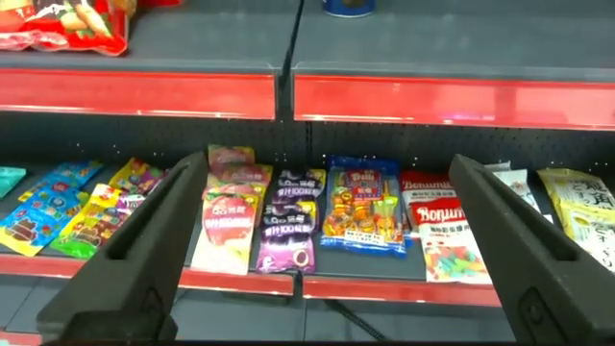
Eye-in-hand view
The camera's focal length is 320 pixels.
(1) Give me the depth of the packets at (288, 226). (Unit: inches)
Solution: 25.0
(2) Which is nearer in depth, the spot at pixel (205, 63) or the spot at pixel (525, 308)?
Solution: spot at pixel (525, 308)
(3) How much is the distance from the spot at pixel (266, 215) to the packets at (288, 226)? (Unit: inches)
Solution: 2.2
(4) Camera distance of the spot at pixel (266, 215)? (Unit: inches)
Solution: 26.0
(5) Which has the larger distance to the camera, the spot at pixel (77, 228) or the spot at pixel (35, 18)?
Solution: spot at pixel (77, 228)
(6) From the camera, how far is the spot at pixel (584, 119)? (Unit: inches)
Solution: 10.6
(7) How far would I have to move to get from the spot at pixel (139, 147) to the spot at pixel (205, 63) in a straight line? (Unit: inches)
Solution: 22.7
